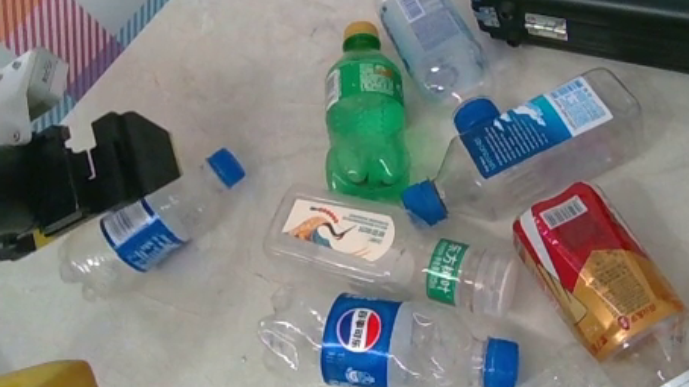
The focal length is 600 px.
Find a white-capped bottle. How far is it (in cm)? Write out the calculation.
Location: (358, 240)
Endpoints: (277, 212), (512, 292)
Apparent size = √((512 - 277)² + (292 - 212)²) = 248 px
True size ≈ 16.3 cm
Depth = focal length × true size / apparent size = 600 × 16.3 / 248 = 39.4 cm
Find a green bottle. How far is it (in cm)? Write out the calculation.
Location: (366, 102)
Endpoints: (327, 110), (404, 110)
Apparent size = 404 - 327 = 77 px
True size ≈ 5.7 cm
Depth = focal length × true size / apparent size = 600 × 5.7 / 77 = 44.4 cm
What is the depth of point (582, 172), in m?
0.393
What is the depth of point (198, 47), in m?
0.625
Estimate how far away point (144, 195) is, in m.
0.381
